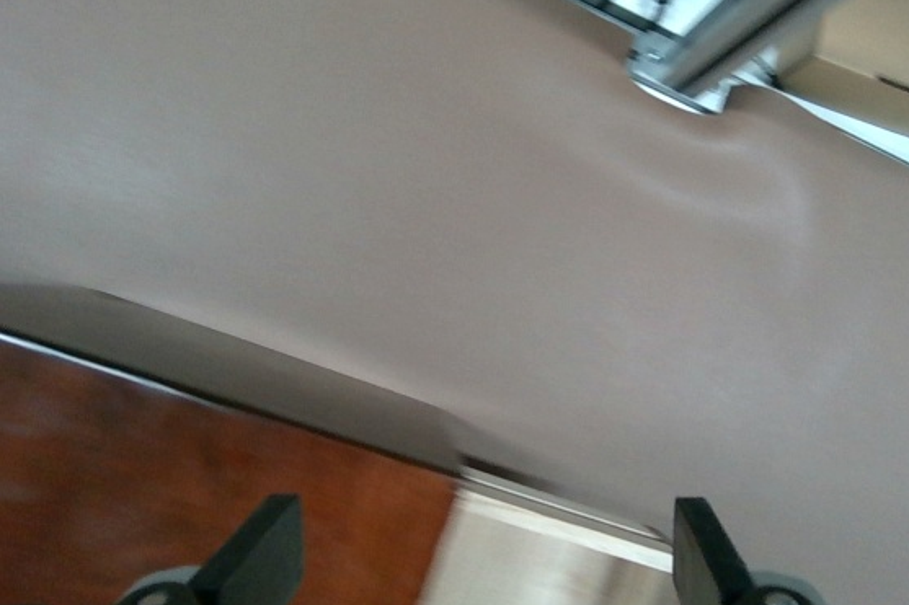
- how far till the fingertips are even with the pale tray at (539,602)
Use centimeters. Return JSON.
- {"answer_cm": 32}
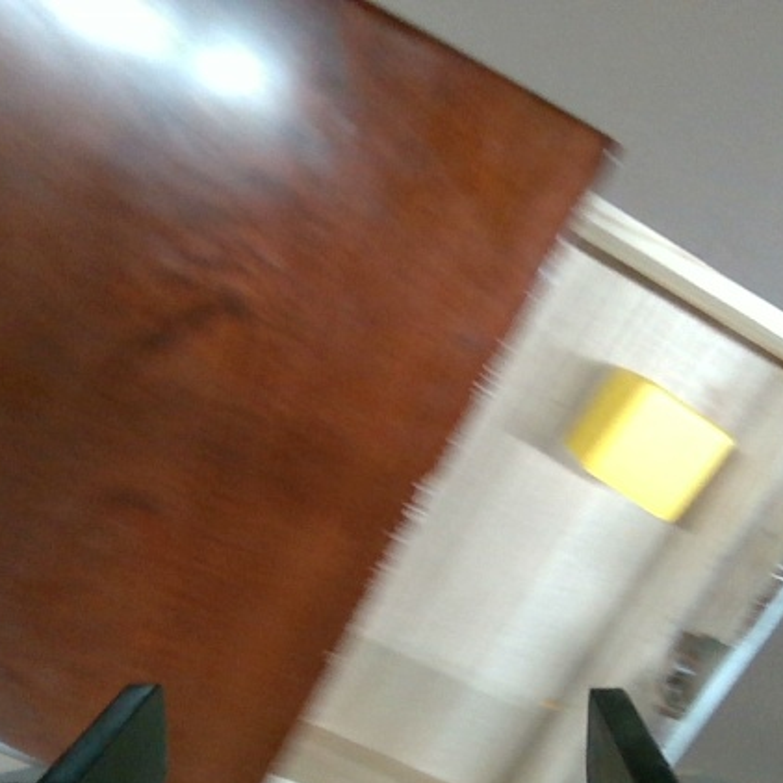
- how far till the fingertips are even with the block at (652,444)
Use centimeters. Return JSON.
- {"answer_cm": 16}
